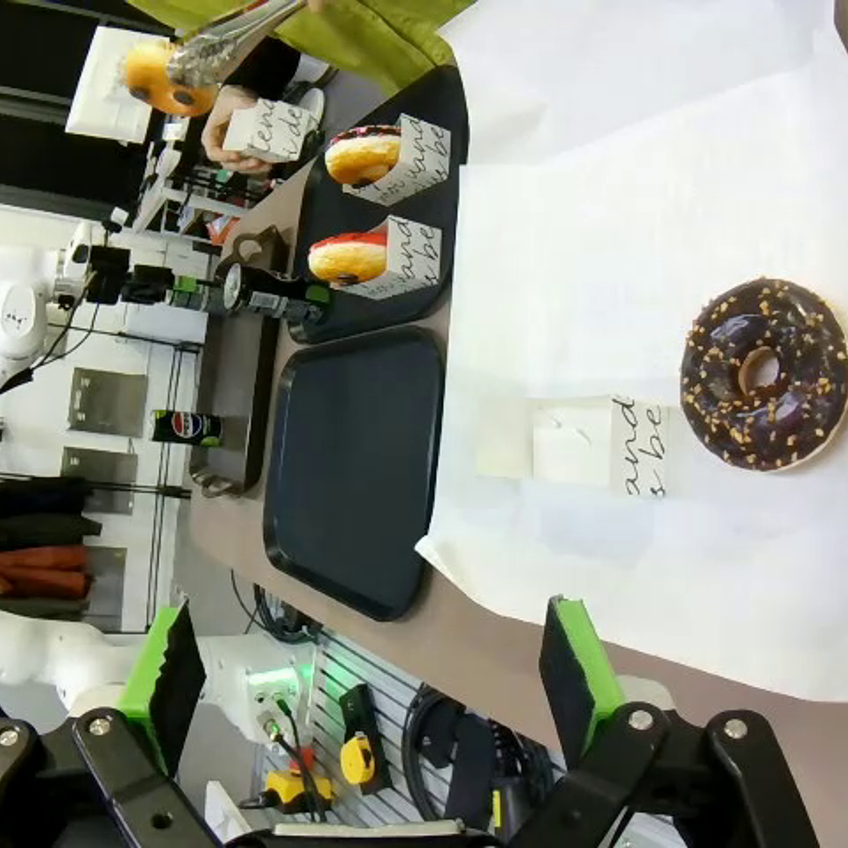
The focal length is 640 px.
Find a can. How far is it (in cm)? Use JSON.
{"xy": [182, 428], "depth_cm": 97.6}
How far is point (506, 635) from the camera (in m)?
0.44
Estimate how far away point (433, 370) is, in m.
0.54
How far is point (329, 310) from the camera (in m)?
0.72
